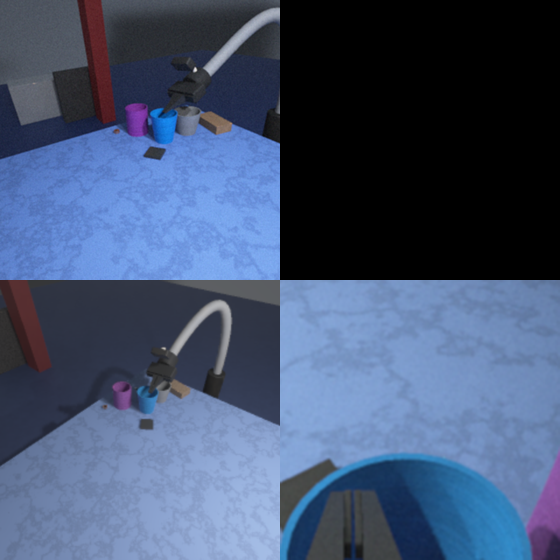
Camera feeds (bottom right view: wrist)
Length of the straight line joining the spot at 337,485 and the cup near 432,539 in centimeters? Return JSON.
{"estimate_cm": 5.7}

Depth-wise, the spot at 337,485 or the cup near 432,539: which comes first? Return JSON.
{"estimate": "spot at 337,485"}

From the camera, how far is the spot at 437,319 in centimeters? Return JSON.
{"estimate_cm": 40.5}

